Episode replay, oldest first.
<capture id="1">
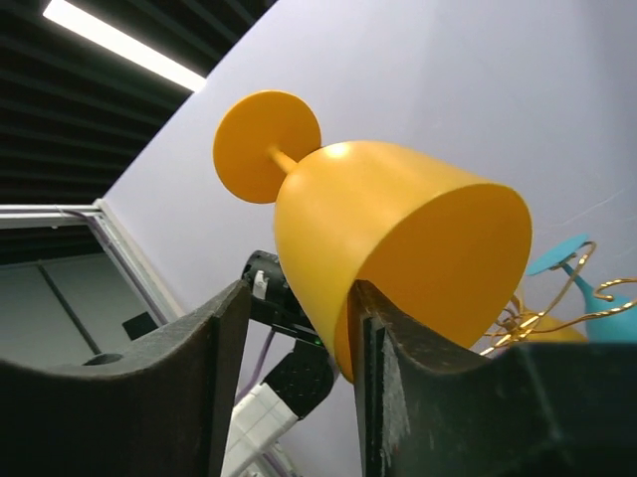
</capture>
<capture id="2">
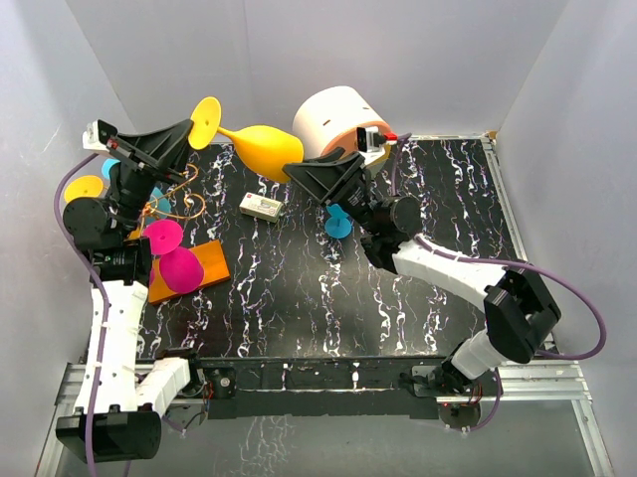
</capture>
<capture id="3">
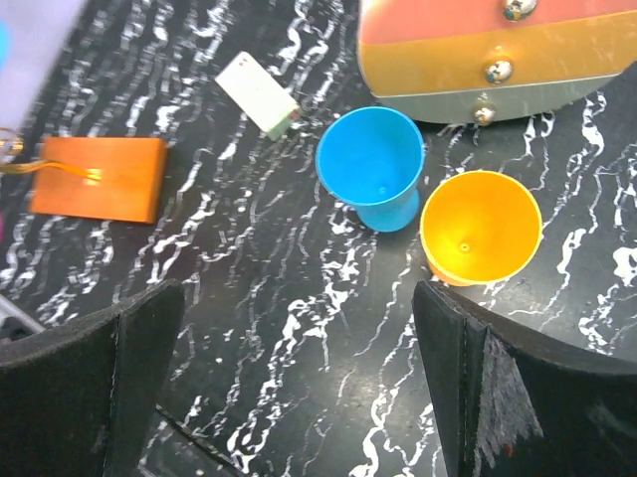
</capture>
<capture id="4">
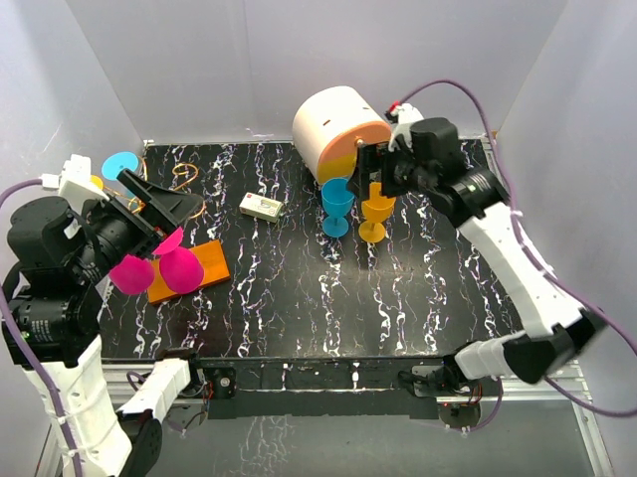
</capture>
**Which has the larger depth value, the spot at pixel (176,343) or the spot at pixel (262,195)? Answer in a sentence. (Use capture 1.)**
Of the spot at pixel (176,343) and the spot at pixel (262,195), the more remote from the camera is the spot at pixel (262,195).

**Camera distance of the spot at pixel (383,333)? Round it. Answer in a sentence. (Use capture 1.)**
The spot at pixel (383,333) appears at a camera distance of 9 cm.

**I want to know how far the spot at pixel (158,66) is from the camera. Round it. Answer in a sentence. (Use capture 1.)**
The spot at pixel (158,66) sits 220 cm from the camera.

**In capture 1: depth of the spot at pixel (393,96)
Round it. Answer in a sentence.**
From where the picture was taken, the spot at pixel (393,96) is about 65 cm away.

